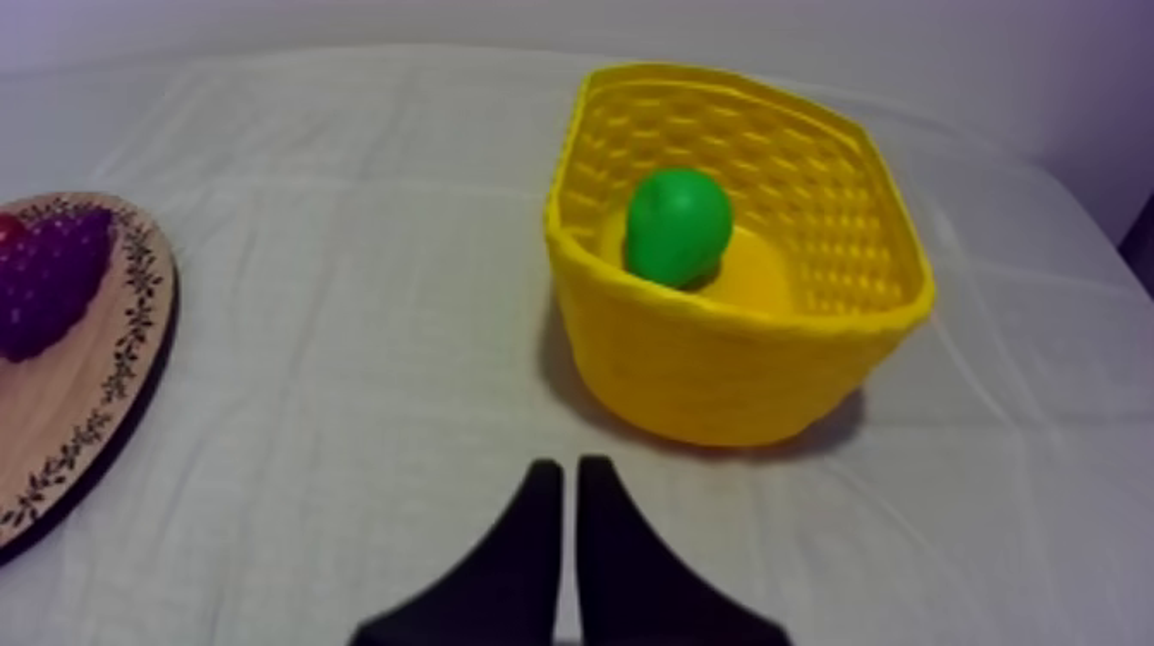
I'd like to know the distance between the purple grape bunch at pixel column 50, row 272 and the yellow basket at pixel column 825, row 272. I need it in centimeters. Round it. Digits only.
46
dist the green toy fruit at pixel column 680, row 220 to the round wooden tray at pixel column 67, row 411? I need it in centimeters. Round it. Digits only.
34
